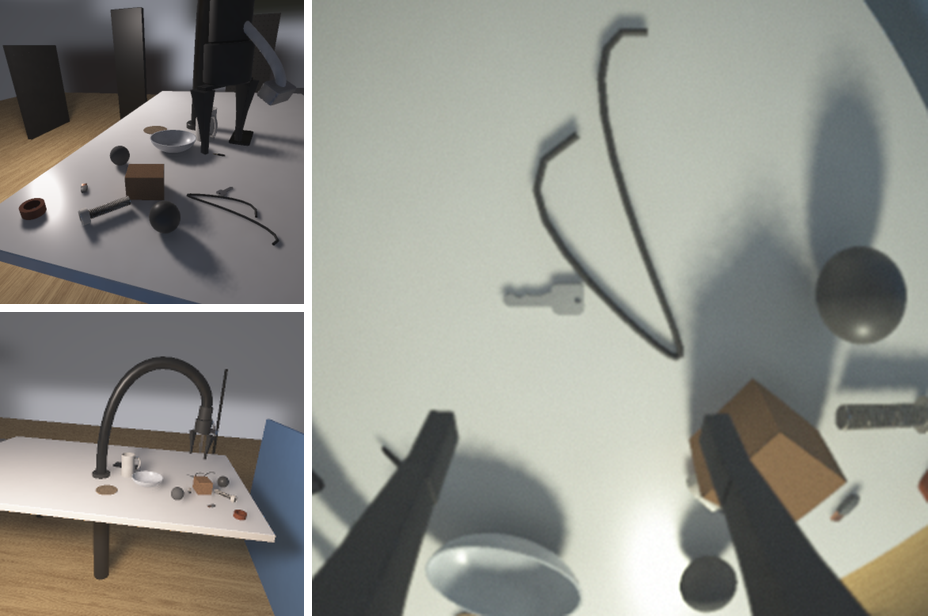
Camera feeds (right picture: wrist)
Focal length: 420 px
Would you say the bolt is less than 63 centimetres from the gripper's fingertips? Yes or no?
Yes
how far left or right do the fingers have to go to be in line with the ball at column 861, row 295
Answer in centimeters. A rough figure will do. Say it as you would aloud.
Right fourteen centimetres
Would the hand remain short of the key following a 30 centimetres forward move along its axis? Yes or no?
No
how far left right up down to get on the bowl
Answer in centimeters. A rough figure will do. Say it as you would aloud.
Left eight centimetres, down thirty-one centimetres
how far do the fingers have to go forward to get to the ball at column 861, row 295
Answer in centimeters. A rough figure will do. Say it as you would aloud.
Six centimetres
Which one's closer to the fingers, the box or the plug at column 846, row 508?
The box
